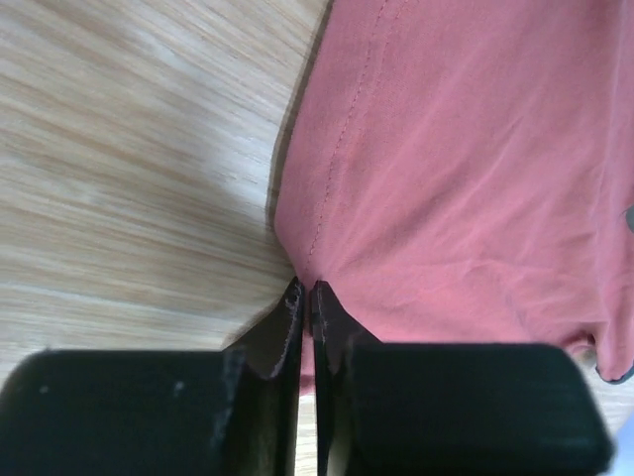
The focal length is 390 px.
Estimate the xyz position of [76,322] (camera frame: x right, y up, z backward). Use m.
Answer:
(-0.072, -0.025, -0.116)

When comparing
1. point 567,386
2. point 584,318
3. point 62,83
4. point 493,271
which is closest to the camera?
point 567,386

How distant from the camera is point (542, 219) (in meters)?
0.218

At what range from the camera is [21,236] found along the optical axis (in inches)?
3.89

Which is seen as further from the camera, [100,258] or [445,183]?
[445,183]

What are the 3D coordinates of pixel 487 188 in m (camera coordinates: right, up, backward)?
(0.079, 0.024, -0.181)

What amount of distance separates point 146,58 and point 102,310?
2.92 inches

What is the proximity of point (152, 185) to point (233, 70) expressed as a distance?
0.039m

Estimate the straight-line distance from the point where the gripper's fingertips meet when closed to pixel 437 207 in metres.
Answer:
0.066

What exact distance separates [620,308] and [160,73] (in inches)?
15.93

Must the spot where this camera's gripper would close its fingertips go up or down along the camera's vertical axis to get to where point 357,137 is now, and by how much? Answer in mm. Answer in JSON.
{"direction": "up", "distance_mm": 53}

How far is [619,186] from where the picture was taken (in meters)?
0.247

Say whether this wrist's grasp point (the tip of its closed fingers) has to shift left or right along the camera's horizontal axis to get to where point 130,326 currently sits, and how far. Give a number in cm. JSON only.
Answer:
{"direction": "left", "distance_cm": 5.7}

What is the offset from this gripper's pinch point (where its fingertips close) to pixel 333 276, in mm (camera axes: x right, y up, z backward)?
(9, 4, -5)

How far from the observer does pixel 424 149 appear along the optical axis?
15.2cm

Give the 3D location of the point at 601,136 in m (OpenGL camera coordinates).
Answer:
(0.152, 0.056, -0.206)

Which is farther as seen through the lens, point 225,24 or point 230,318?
point 230,318

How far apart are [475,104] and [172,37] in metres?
0.117

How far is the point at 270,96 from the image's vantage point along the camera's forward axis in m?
0.115

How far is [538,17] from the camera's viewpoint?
0.153 meters

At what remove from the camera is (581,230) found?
0.791 ft

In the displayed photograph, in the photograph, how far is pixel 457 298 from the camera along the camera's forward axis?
8.20 inches

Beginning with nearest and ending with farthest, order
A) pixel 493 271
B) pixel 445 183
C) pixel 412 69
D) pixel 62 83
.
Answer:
pixel 62 83 → pixel 412 69 → pixel 445 183 → pixel 493 271

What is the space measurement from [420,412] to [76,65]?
102mm

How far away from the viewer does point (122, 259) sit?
4.49 inches

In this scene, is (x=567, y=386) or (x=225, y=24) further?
(x=225, y=24)

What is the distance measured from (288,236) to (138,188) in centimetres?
5.1
